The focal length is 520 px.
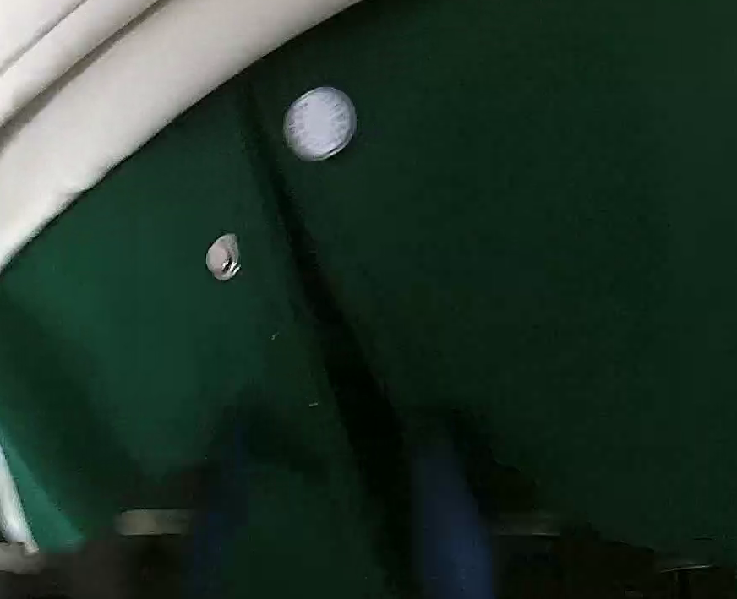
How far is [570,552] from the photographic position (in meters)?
0.07

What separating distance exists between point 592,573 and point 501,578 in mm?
14

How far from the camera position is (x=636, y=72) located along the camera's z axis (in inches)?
3.42

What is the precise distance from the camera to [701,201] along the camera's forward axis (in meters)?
0.09

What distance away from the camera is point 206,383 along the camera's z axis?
0.410 ft

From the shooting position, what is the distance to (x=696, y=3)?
79 mm

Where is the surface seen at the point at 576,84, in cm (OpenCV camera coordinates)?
(4.0, -4.1, 9.1)

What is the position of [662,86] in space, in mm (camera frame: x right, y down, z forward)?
(57, -41, 86)

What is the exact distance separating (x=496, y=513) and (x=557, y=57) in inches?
3.28

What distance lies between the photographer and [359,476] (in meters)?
0.12

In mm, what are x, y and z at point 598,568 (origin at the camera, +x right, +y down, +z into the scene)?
(34, 39, 66)

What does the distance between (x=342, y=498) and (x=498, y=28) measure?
0.11 m

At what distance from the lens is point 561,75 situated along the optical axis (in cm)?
9.2

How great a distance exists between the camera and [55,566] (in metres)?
0.06

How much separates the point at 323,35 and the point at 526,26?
0.04 metres

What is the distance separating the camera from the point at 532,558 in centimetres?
7.1
